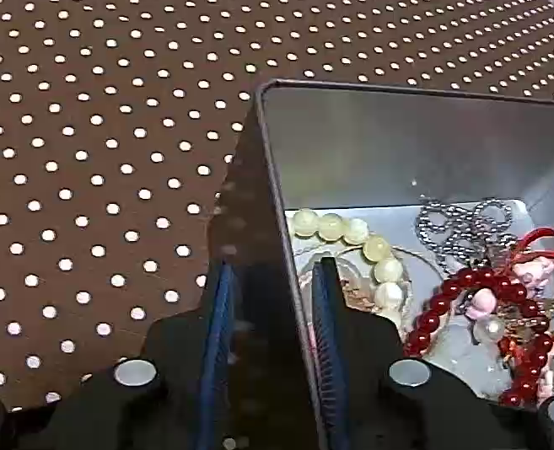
1. What's the z-distance of point 481,439 from the camera?
~66 mm
2. does the camera sit more than 300 mm from point 426,259
no
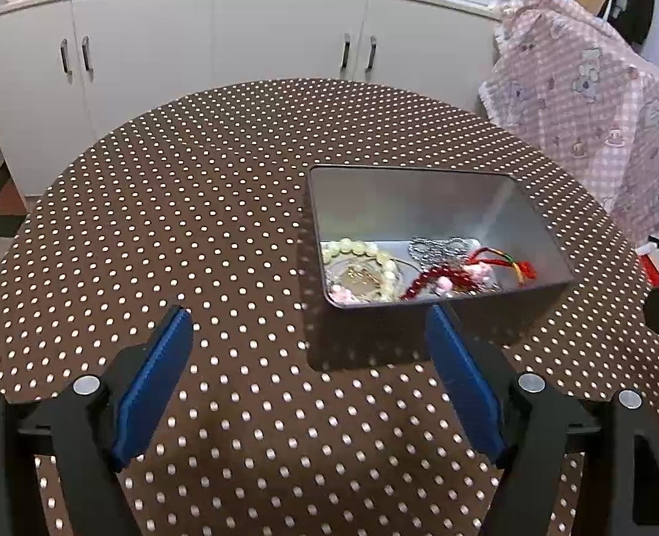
3. What's the z-distance of point 117,390 from the camera?
~73 mm
4. does the camera sit more than 100 mm from point 199,408
yes
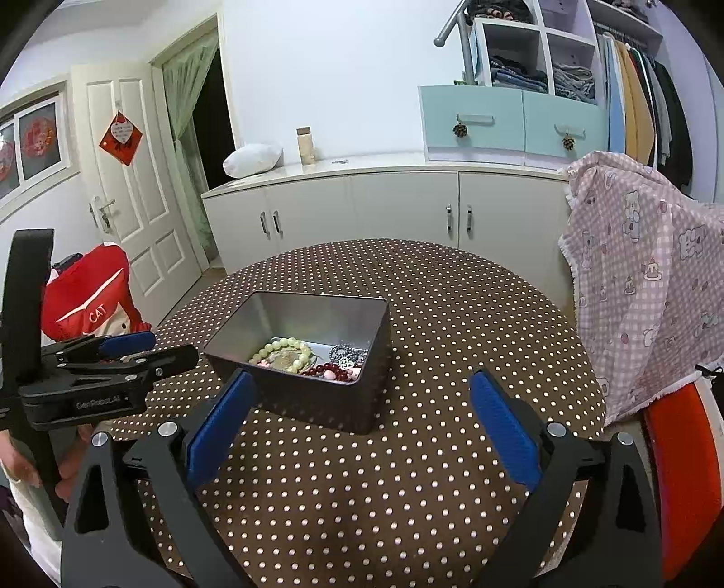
5. What's the z-distance of point 350,409 from the camera?
~180 mm
6. does the camera sit more than 99 mm from point 290,529
yes
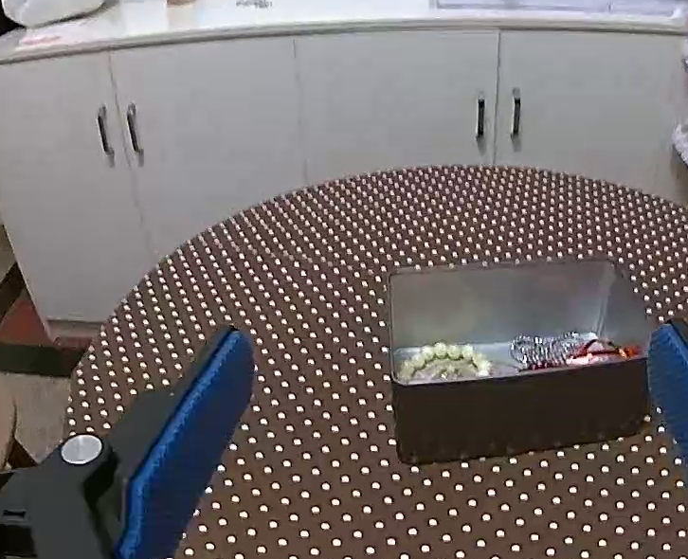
7. What's the z-distance of point 538,351 from the camera?
~366 mm
8. does the camera sit more than 2300 mm from point 591,113
no
